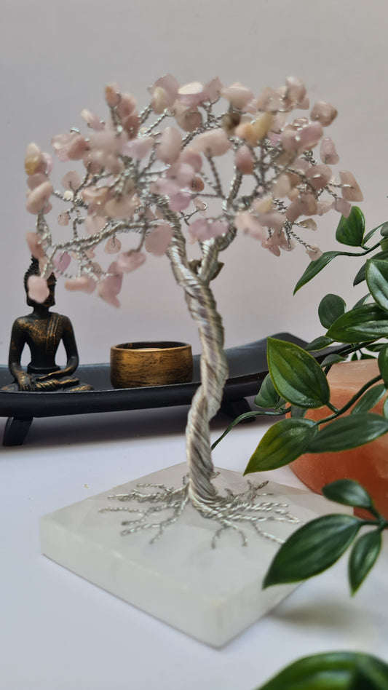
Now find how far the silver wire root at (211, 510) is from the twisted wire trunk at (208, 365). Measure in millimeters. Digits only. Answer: 70
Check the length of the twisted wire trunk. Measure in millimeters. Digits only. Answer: 130
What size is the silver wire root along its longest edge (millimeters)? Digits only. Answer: 95
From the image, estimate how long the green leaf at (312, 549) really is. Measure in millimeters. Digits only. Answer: 43
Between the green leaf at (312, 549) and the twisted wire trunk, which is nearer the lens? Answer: green leaf
